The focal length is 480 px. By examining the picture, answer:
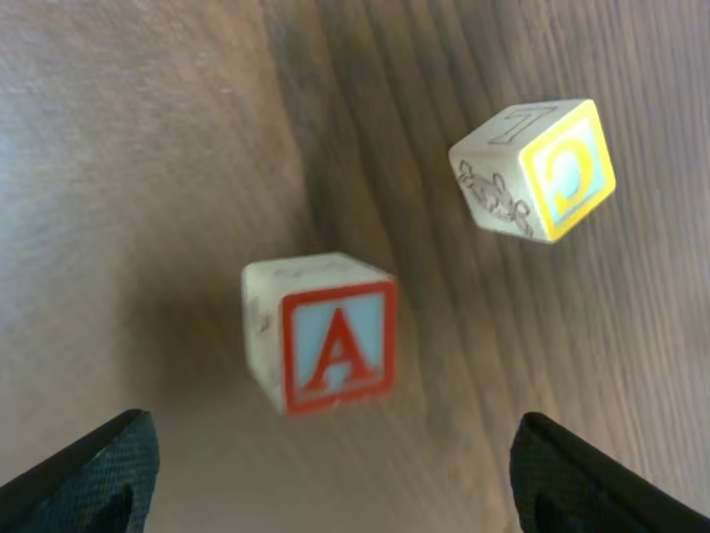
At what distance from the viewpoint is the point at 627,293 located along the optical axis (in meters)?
0.210

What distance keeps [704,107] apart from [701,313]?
9.9 centimetres

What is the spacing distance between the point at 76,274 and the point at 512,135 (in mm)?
120

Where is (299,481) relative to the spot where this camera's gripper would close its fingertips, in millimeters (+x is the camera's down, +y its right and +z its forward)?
(35, -12, 58)

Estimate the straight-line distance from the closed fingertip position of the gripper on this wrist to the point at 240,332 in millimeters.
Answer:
48

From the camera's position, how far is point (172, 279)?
120mm

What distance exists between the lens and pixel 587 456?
0.247 feet

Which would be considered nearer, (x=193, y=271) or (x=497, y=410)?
(x=193, y=271)

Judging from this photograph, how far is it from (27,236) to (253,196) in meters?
0.053

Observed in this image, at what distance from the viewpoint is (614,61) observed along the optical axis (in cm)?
17.6

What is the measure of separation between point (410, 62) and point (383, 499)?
0.145 m

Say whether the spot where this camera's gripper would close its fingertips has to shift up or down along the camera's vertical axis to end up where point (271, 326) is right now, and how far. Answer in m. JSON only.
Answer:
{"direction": "up", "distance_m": 0.020}

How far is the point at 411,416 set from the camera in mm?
169

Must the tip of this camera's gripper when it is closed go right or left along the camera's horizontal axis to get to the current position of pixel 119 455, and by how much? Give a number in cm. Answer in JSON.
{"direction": "left", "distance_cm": 3.4}

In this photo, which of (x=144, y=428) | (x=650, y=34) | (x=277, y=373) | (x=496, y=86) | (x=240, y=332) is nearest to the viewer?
(x=144, y=428)

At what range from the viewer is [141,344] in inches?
4.73

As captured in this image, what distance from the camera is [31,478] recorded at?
63mm

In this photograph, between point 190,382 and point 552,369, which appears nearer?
point 190,382

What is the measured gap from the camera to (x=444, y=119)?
148 mm

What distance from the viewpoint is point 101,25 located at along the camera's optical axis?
102 millimetres

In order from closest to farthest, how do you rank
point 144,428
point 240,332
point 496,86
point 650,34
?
1. point 144,428
2. point 240,332
3. point 496,86
4. point 650,34

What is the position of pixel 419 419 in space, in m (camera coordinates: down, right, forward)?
(0.054, 0.022, 0.170)

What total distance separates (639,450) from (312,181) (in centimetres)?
22.2

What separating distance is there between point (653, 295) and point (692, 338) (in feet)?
0.155

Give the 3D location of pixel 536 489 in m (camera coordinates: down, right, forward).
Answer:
(0.040, 0.032, 0.087)

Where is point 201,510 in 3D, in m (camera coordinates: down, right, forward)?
(0.072, -0.045, 0.139)

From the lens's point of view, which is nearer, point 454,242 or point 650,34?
point 454,242
